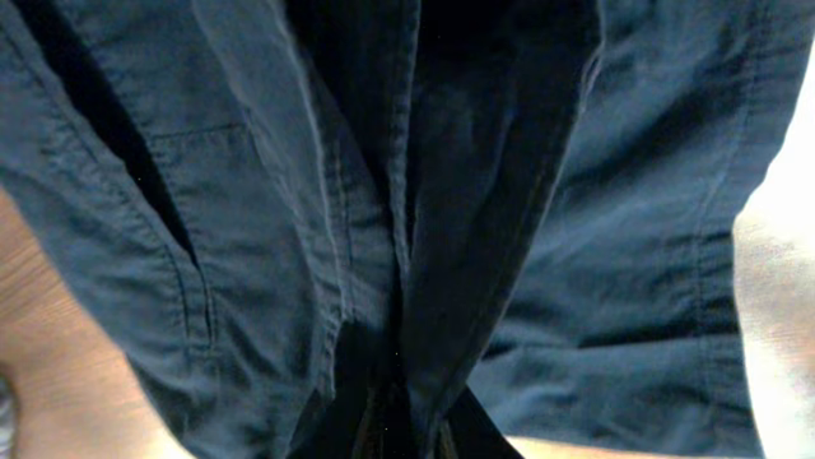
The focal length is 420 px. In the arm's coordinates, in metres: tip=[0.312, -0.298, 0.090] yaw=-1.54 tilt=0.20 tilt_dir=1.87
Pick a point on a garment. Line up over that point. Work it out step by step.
Garment: pixel (196, 148)
Spot straight below the gripper: (451, 206)
Offset right in the image ≈ -0.119 m
Offset up in the image ≈ 0.016 m
Image right, in the arm's axes = (cos(yaw), sin(yaw)) = (cos(-1.54), sin(-1.54)) = (0.031, -1.000)
Image up, in the arm's axes = (-sin(yaw), cos(yaw)) = (1.000, 0.031)
Move = offset right * image right + offset up * image up = -0.119 * (0.031, -1.000) + 0.016 * (1.000, 0.031) = (0.012, 0.119) m
New position = tip + move = (0.312, -0.298) + (0.012, 0.119) = (0.324, -0.179) m
Length of the move = sqrt(0.012^2 + 0.119^2) = 0.120 m
Already lined up (within 0.02 m)? 0.120 >= 0.02, so no
